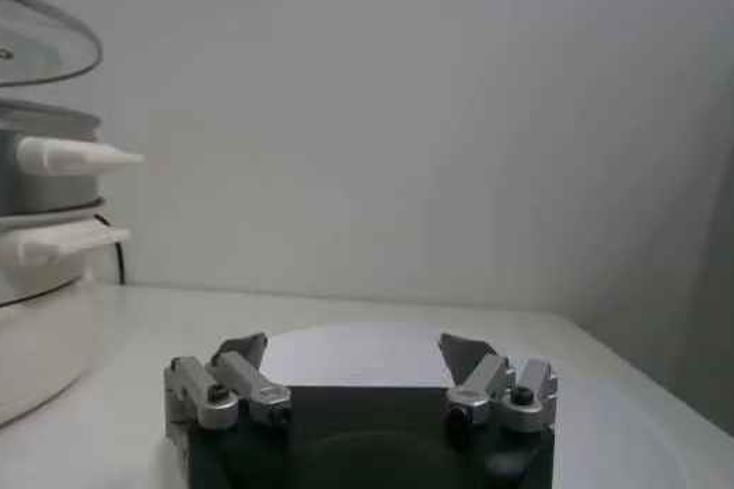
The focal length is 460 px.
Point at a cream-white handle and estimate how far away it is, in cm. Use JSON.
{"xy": [49, 156], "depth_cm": 28.7}
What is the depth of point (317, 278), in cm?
66.8
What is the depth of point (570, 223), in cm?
64.1
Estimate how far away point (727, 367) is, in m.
0.671
